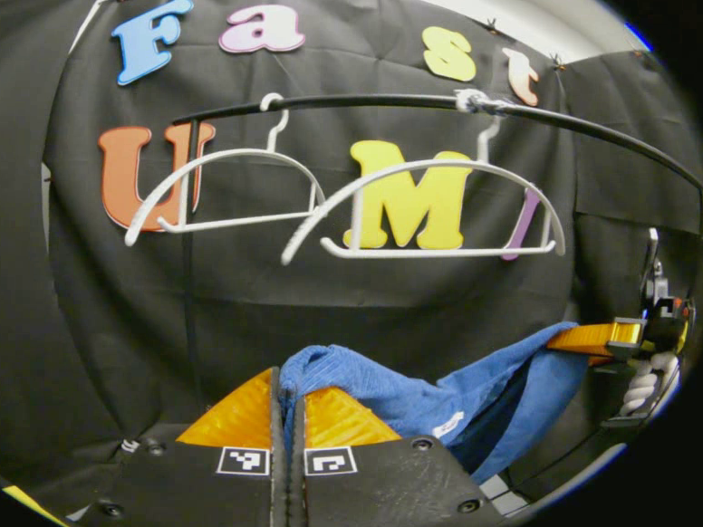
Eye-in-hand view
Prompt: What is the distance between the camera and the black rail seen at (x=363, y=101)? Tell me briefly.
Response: The distance between the lens and the black rail seen at (x=363, y=101) is 0.256 meters.

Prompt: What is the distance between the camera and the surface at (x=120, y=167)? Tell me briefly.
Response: The distance between the lens and the surface at (x=120, y=167) is 0.471 meters.

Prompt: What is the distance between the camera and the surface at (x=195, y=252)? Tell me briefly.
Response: The distance between the lens and the surface at (x=195, y=252) is 0.584 meters.

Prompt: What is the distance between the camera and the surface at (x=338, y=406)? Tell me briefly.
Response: The distance between the lens and the surface at (x=338, y=406) is 0.106 meters.

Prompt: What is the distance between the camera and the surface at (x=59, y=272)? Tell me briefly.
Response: The distance between the lens and the surface at (x=59, y=272) is 0.481 meters.

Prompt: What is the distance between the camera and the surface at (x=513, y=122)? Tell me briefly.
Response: The distance between the lens and the surface at (x=513, y=122) is 0.682 meters.

